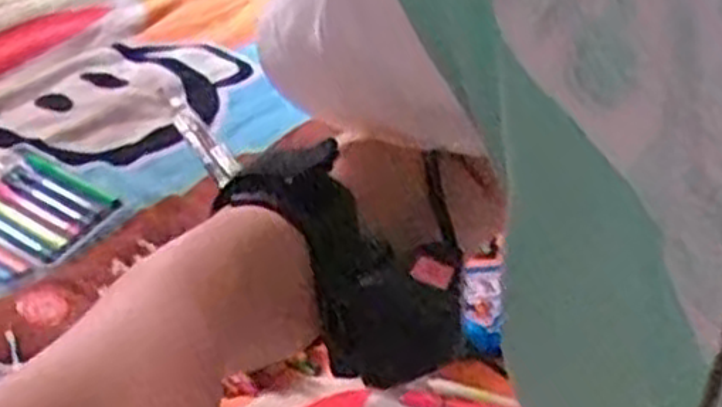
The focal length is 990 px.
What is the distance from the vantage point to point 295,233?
0.309 m

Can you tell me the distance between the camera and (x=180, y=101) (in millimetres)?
1123

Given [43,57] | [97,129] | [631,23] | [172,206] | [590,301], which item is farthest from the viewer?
[43,57]

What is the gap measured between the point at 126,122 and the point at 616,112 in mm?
876

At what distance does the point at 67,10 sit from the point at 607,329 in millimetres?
1127

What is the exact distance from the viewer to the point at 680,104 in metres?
0.258

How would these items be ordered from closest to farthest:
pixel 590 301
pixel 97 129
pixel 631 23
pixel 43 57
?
pixel 631 23 < pixel 590 301 < pixel 97 129 < pixel 43 57

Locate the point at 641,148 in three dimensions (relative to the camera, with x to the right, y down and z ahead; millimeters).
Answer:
(77, -15, 278)

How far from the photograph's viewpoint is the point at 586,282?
303 millimetres

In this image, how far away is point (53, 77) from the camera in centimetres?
114.0

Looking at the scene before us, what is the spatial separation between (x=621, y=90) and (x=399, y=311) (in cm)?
9.5

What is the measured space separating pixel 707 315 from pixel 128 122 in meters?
0.896

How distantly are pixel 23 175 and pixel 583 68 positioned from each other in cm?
77.3

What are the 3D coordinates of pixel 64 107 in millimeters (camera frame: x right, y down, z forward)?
(-334, -108, 1096)

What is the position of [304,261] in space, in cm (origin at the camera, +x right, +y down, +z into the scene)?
(-1.8, 1.8, 31.2)

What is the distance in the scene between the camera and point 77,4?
1.304 metres

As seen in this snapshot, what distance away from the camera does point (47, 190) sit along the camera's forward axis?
93.0 cm

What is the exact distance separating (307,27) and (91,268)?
1.817 feet

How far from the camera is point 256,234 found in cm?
29.7

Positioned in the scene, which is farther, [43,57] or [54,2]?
[54,2]

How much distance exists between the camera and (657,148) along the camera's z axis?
0.271 metres

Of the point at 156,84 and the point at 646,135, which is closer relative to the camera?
the point at 646,135

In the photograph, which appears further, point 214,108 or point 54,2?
point 54,2
